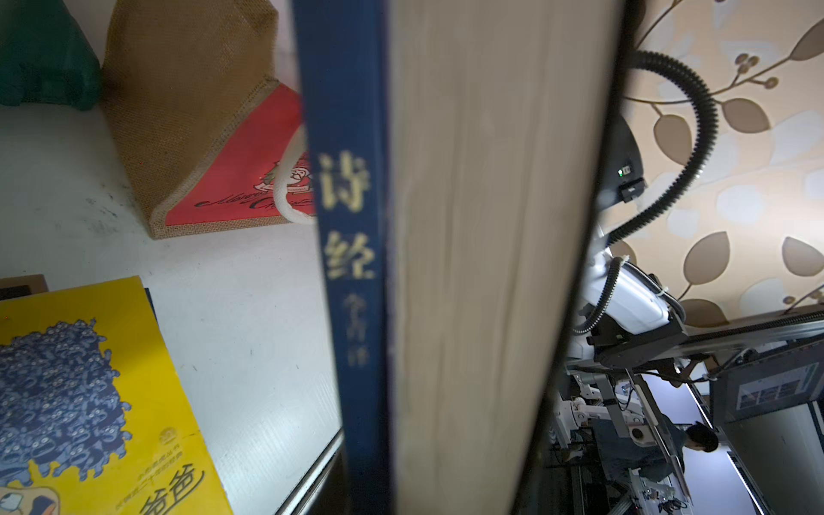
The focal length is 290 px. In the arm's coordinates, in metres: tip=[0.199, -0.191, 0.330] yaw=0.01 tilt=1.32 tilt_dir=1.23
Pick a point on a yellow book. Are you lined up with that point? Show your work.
Yellow book: at (89, 379)
Going straight down, the gripper lands at: (178, 460)
Gap right in the image ≈ -0.064 m
Gap up in the image ≈ 0.034 m
Image right, in the arm's axes = (cos(yaw), sin(yaw)) = (cos(0.01), sin(0.01)) = (1.000, 0.010)
Image up, in the arm's axes = (-sin(yaw), cos(yaw)) = (-0.010, 1.000)
Move = gap right * image right + gap up * image up = -0.064 * (1.000, 0.010) + 0.034 * (-0.010, 1.000) = (-0.064, 0.033) m
New position = tip + move = (0.199, -0.191) + (-0.064, 0.033) = (0.135, -0.158) m
Length of the move = sqrt((-0.064)^2 + 0.033^2) = 0.072 m
Lined up (within 0.02 m)? 0.072 >= 0.02, so no
